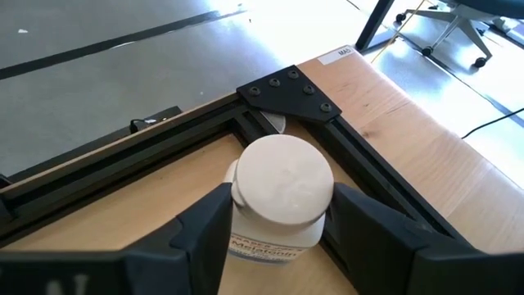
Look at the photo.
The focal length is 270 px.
How far must I translate sideways so my jaws align with the white-capped bottle at (280, 197)? A rough figure will do. Reply in plain English.
Just about 4 millimeters left.
